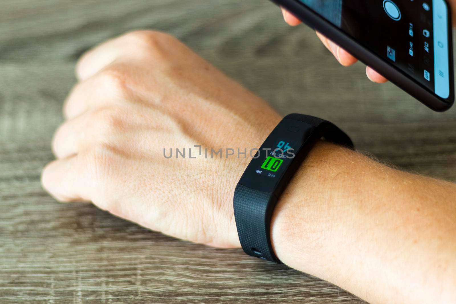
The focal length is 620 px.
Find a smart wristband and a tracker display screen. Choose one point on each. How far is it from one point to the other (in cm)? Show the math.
Smart wristband: at (276, 177), depth ≈ 26.8 cm
Tracker display screen: at (276, 155), depth ≈ 27.6 cm
Difference across the image ≈ 0.9 cm
Depth difference = 27.6 - 26.8 = 0.8 cm
Distance = √(difference across the image² + depth difference²) = √(0.9² + 0.8²) = 1.2 cm
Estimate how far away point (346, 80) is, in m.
0.375
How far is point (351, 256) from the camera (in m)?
0.254
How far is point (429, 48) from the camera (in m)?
0.302
